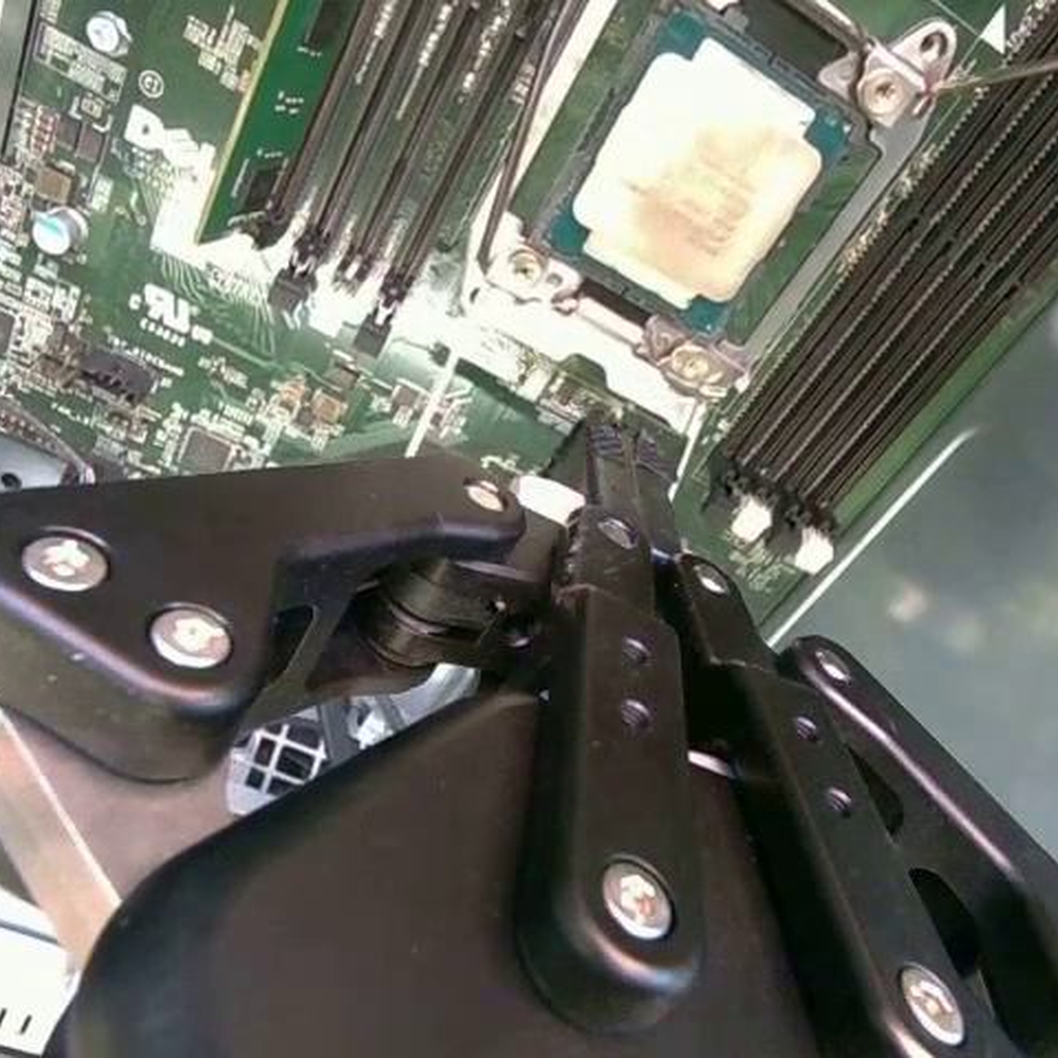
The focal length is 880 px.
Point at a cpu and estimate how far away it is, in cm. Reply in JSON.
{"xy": [697, 188], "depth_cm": 18.7}
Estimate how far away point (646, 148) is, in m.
0.183
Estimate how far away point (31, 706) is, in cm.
6.5
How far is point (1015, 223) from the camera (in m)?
0.195
